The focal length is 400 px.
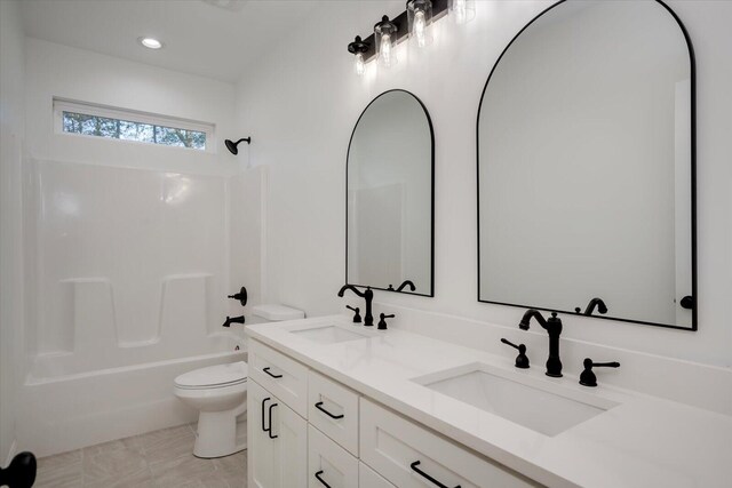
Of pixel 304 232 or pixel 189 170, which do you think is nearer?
pixel 304 232

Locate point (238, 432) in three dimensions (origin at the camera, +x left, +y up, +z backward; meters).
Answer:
(0.86, -1.28, -2.69)

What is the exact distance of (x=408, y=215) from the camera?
1.78m

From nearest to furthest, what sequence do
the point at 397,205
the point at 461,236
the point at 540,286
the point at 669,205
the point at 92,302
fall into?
the point at 669,205
the point at 540,286
the point at 461,236
the point at 397,205
the point at 92,302

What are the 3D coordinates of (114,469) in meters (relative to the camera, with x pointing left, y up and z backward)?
(1.47, -1.32, -2.32)

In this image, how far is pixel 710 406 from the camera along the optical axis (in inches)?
35.5

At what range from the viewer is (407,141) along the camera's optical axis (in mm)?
1795

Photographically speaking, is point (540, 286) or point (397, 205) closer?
point (540, 286)

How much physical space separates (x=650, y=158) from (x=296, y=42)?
231 centimetres

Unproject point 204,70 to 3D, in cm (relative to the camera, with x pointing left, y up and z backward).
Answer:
(136, 147, -335)

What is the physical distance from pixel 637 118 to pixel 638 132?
0.04 meters

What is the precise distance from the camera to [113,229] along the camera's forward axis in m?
3.09

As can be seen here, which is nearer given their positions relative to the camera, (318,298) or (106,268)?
(318,298)

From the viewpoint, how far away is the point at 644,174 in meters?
1.04

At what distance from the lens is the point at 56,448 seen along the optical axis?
8.25 ft

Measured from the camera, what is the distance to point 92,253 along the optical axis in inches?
118

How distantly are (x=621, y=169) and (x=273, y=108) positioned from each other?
2.44 m

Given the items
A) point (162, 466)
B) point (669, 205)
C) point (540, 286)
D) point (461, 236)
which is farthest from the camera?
point (162, 466)

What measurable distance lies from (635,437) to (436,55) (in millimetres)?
1469

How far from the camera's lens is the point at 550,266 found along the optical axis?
126cm

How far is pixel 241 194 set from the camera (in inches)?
132

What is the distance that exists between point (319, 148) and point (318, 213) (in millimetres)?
396

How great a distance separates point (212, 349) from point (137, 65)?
2.40 m
